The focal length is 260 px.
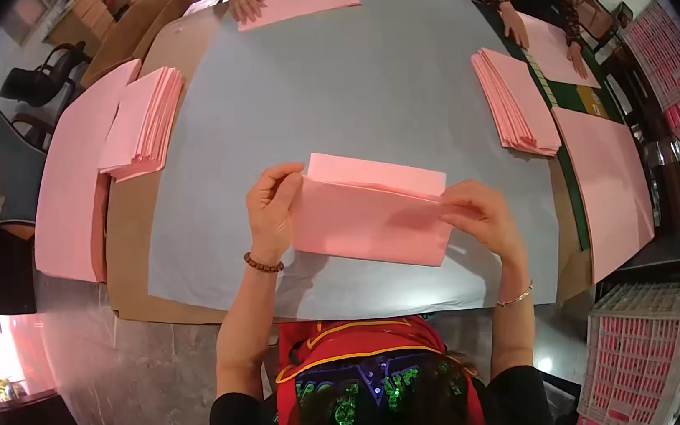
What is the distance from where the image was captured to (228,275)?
1.462 ft

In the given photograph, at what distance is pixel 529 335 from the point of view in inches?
10.38

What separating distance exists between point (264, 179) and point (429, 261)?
0.973 ft

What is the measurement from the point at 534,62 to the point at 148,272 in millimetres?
1224

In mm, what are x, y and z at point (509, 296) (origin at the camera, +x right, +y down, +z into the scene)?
(234, 114, 286)

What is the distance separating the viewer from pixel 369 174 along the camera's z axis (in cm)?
42.6

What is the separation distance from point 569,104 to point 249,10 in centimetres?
104.1

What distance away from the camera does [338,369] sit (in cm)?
23.5

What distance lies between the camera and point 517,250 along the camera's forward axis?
263mm

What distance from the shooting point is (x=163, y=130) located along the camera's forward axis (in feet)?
1.57

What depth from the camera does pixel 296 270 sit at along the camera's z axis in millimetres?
428

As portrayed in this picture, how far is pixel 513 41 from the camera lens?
0.55 m

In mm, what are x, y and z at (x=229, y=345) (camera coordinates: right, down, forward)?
(-147, 175, 285)

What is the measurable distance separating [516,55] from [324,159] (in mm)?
745

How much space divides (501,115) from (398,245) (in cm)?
37.7

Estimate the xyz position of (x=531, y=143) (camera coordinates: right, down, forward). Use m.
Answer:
(0.411, -0.152, 0.427)

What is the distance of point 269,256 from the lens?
30.4 cm

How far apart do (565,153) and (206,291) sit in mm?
959
